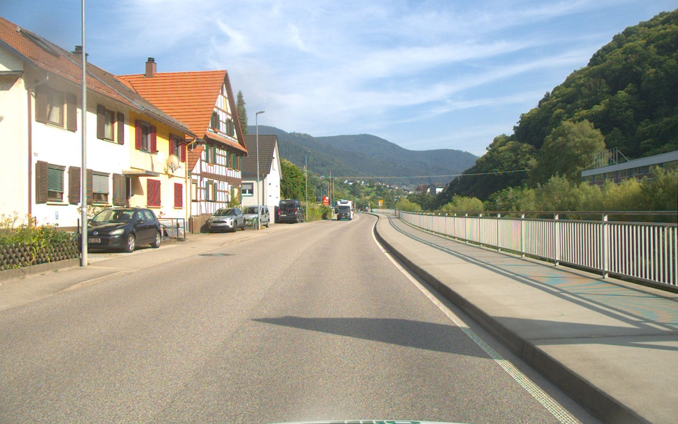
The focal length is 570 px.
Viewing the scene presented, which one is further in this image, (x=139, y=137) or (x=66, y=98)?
(x=139, y=137)

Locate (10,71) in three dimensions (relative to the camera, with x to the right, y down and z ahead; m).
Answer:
(-10.63, -4.14, 18.12)

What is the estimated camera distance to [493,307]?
26.7 feet

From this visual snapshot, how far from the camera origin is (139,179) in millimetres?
26681

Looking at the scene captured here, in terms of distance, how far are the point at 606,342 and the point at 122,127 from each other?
918 inches

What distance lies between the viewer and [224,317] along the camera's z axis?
8.29 metres

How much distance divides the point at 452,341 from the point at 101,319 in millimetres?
4924

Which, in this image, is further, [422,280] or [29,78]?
[29,78]

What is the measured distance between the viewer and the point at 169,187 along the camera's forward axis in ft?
101

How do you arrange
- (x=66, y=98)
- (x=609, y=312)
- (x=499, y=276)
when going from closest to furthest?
(x=609, y=312) → (x=499, y=276) → (x=66, y=98)

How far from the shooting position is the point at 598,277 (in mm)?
10798

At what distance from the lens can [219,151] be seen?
41.8m

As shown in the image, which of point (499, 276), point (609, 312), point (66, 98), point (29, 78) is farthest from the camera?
point (66, 98)

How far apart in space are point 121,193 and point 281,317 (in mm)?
18485

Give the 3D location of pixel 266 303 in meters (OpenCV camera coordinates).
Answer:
(-1.32, 1.52, 9.60)

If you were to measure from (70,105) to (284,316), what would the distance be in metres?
16.3

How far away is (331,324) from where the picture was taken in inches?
315

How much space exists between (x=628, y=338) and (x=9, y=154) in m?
18.5

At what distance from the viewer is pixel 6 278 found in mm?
11222

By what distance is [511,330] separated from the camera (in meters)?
6.70

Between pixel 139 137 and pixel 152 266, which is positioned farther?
pixel 139 137

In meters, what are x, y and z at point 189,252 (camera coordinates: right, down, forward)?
(-5.67, 1.52, 20.86)

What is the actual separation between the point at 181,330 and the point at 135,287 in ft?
15.1
